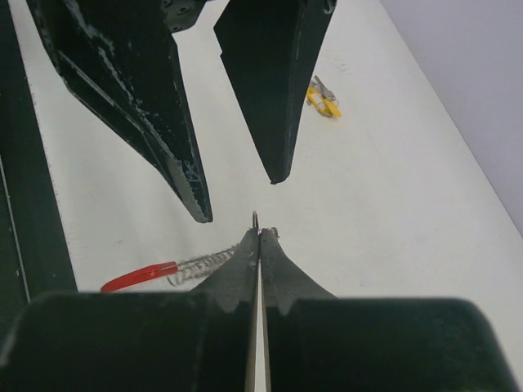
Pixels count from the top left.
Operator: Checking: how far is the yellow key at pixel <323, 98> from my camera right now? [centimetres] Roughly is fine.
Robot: 50 centimetres
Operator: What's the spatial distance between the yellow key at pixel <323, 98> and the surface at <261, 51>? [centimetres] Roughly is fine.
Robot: 41 centimetres
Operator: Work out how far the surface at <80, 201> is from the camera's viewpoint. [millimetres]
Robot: 310 millimetres
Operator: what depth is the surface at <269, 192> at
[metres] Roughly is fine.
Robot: 0.40 metres
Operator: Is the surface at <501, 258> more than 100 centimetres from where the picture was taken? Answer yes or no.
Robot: no
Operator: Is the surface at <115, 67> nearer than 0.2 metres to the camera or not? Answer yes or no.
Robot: yes
